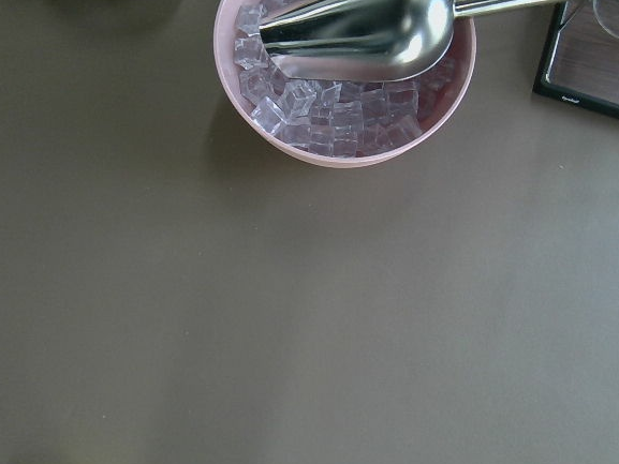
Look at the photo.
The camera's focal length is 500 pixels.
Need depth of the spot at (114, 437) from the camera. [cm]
41.4 cm
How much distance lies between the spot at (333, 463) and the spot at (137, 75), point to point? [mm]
390 mm
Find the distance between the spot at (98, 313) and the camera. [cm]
43.2 cm
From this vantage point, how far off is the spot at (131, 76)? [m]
0.471 m
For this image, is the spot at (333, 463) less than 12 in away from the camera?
no
